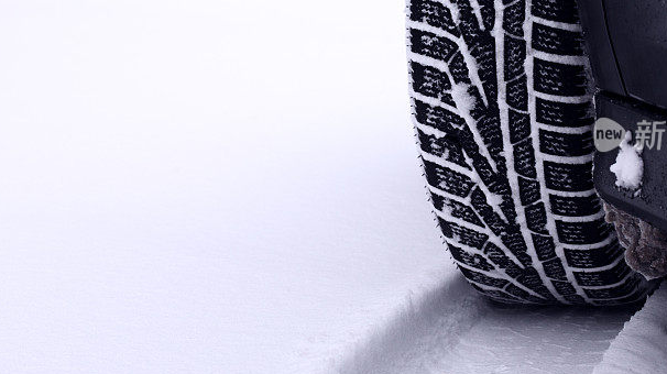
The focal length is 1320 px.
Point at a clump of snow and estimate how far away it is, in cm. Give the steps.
Position in the image: (627, 165)
Edge pixels: (627, 132), (627, 189)
Span in pixels = 189 - 132 = 57 px
Actual span ~ 6.5 cm
Distance = focal length * actual span / span in pixels = 1320 * 6.5 / 57 = 150.5 cm
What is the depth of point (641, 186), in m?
1.483
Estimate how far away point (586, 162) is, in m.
1.606
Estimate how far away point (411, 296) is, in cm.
180.5
